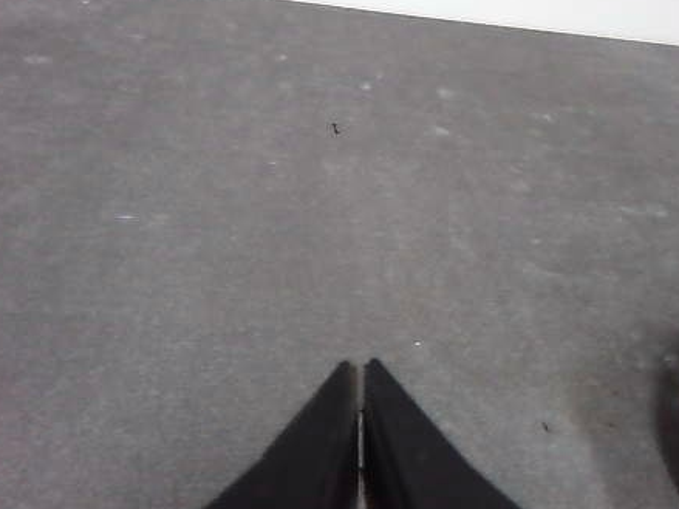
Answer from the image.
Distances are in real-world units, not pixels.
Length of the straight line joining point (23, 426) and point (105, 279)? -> 8.3 centimeters.
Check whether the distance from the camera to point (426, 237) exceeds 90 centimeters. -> No.
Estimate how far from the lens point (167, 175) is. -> 39.7 centimeters.
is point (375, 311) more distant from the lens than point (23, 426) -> Yes.
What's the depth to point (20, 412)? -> 25.9 centimeters.
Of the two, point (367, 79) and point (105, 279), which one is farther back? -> Point (367, 79).
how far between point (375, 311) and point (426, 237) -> 7.2 centimeters.
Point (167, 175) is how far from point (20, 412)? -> 17.2 centimeters.
